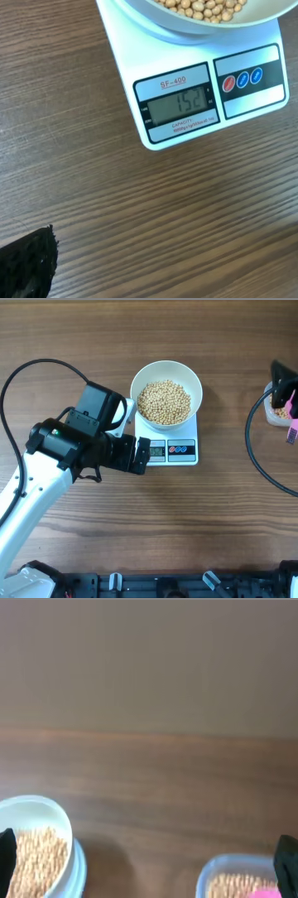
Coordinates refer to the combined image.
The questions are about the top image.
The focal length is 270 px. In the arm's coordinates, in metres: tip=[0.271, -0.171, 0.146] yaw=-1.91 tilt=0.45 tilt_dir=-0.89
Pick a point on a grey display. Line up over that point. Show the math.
Grey display: at (176, 103)
Where the gripper would land: (144, 173)
Error right in the picture ≈ 0.026 m
Error up in the picture ≈ 0.063 m
Picture right, in the arm's axes = (cos(yaw), sin(yaw)) = (cos(-1.91), sin(-1.91)) = (-0.333, -0.943)
Picture up, in the arm's axes = (-sin(yaw), cos(yaw)) = (0.943, -0.333)
Move = error right × picture right + error up × picture up = 0.026 × (-0.333, -0.943) + 0.063 × (0.943, -0.333) = (0.051, -0.045) m
Goal = tip + move = (0.271, -0.171) + (0.051, -0.045) = (0.322, -0.216) m
Distance to move = √(0.051² + (-0.045)²) = 0.068 m
Already lined up (within 0.02 m)? 0.068 ≥ 0.02, so no
